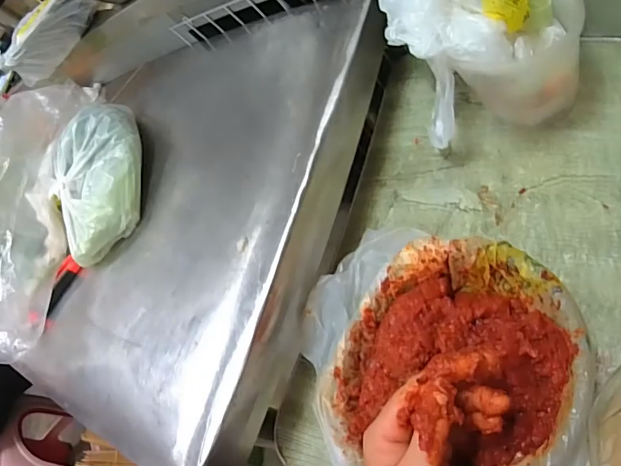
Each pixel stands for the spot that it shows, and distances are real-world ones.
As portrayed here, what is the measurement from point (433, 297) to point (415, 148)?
224mm

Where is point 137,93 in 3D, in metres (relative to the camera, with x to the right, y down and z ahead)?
(-0.291, -0.253, 0.795)

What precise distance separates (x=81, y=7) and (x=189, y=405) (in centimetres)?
73.1

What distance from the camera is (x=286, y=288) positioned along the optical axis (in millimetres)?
443

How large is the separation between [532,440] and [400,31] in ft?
1.192

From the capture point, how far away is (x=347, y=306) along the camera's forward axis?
0.458m

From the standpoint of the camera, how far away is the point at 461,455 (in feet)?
1.085

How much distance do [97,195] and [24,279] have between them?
20.2 cm

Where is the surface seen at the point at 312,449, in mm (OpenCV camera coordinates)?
(8, 210, 447)

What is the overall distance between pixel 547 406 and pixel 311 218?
0.271 m

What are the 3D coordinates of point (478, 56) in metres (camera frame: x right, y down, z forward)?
(0.154, -0.159, 0.399)

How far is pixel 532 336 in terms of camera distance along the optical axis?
33.8cm

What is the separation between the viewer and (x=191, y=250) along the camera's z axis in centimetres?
50.3

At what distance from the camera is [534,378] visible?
32.4cm

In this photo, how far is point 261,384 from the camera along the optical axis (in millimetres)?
421

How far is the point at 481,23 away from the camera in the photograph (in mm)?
391

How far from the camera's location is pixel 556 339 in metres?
0.326

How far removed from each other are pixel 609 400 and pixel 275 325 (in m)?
0.301
